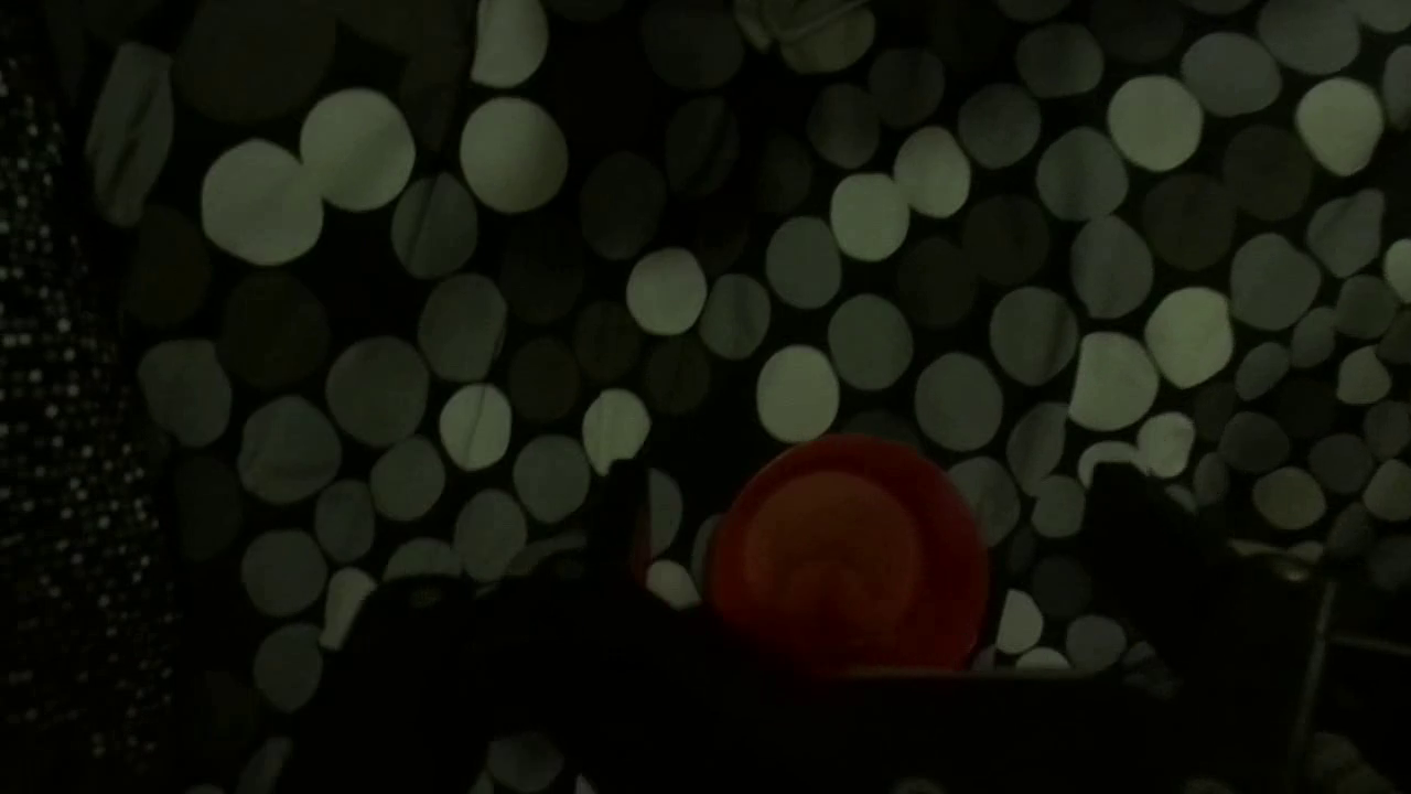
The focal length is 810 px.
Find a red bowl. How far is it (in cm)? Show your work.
Position in the image: (838, 553)
Endpoints: (708, 555), (987, 555)
Size in the image = 987 − 708 = 279 px
True size ≈ 12.7 cm
Distance = focal length × true size / size in the image = 810 × 12.7 / 279 = 36.9 cm
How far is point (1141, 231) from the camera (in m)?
0.378
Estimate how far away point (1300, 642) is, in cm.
9.2
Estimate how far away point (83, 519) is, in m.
0.347
